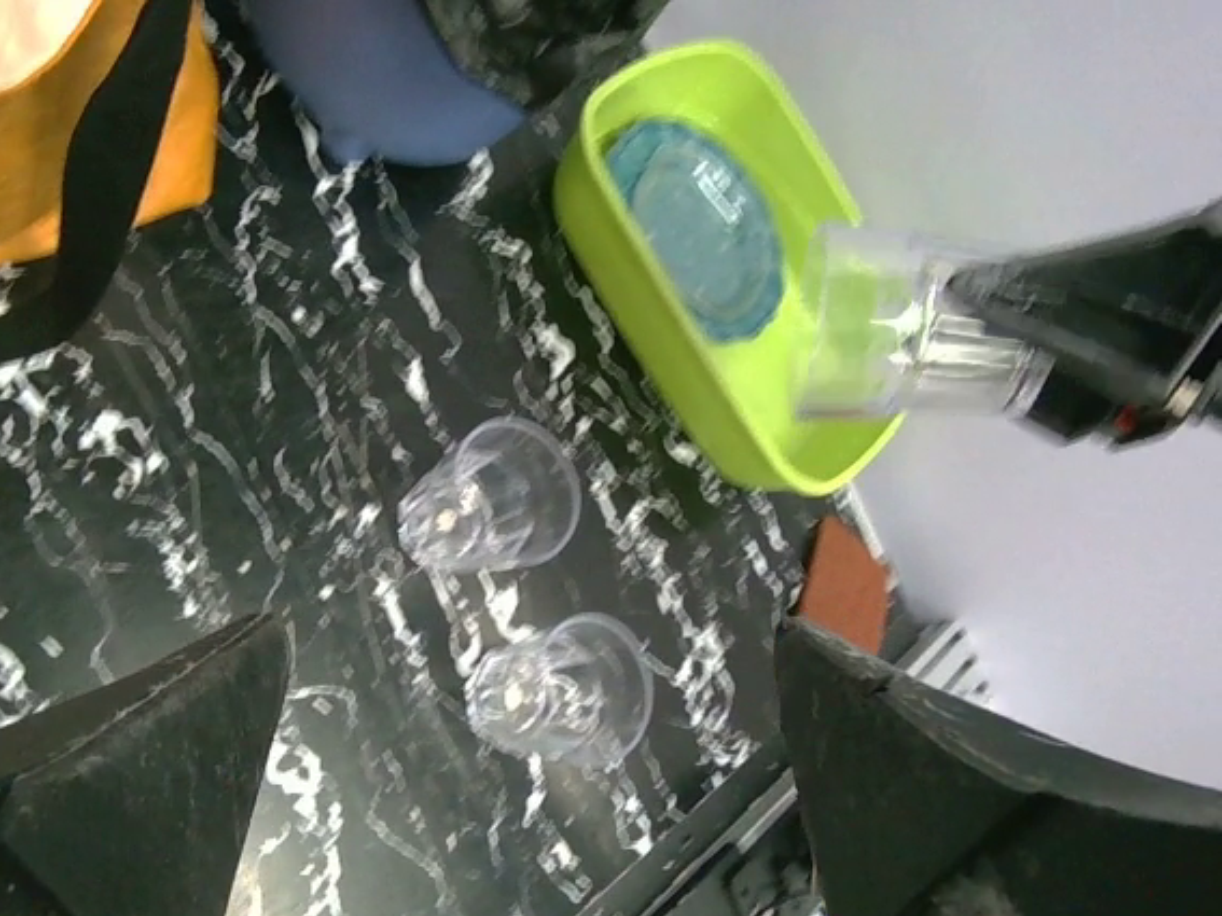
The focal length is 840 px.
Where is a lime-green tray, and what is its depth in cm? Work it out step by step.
Location: (697, 382)
Edge pixels: (619, 74), (861, 467)
Size in the image = sqrt((861 - 619)^2 + (467 - 74)^2) = 462 px
Actual size ≈ 35.7 cm
Depth = focal length * actual size / size in the image = 840 * 35.7 / 462 = 64.9 cm
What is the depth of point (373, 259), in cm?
55.9
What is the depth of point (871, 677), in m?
0.111
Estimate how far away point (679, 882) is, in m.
0.591
